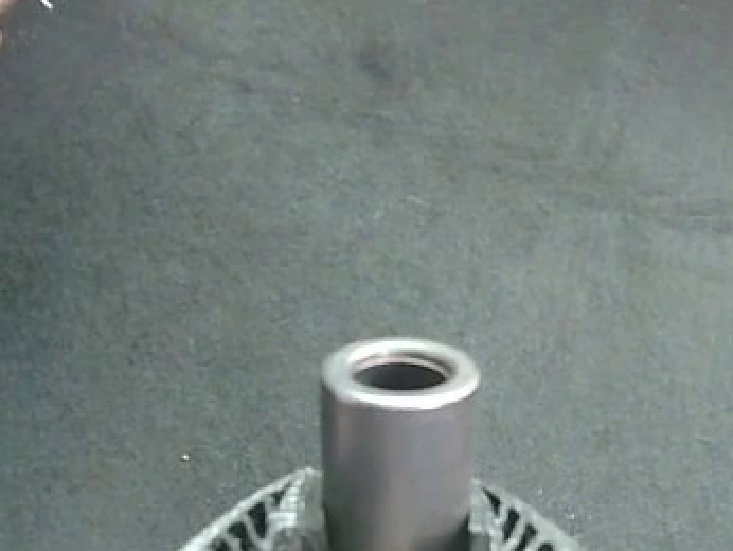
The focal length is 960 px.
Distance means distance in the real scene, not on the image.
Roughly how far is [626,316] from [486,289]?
45 millimetres

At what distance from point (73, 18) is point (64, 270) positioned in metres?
0.078

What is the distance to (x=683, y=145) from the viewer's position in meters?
0.321

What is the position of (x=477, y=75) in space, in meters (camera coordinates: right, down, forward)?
(0.036, -0.064, 0.313)

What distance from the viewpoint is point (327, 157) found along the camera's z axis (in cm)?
28.9

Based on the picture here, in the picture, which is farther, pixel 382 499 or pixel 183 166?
pixel 183 166

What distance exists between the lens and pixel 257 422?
254 mm

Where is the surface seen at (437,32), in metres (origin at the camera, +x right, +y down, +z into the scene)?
(0.023, -0.078, 0.316)

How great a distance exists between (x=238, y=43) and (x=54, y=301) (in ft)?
0.319

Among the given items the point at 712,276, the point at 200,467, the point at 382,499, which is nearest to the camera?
the point at 382,499

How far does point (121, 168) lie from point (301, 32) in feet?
0.237

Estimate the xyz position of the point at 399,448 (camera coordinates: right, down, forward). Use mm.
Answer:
(4, 21, 116)

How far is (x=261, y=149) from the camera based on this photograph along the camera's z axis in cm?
28.6

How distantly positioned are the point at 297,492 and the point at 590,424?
16.4cm

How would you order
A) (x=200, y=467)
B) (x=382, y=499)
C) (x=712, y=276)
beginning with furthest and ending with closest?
(x=712, y=276)
(x=200, y=467)
(x=382, y=499)

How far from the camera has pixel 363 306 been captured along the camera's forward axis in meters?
0.273

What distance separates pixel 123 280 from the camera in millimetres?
262

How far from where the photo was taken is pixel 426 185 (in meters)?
0.293

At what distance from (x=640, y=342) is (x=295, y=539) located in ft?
0.633

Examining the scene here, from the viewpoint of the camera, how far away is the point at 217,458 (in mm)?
248

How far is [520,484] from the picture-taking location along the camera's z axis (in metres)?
0.262

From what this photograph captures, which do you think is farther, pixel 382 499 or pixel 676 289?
pixel 676 289

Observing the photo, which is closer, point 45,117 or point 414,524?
point 414,524
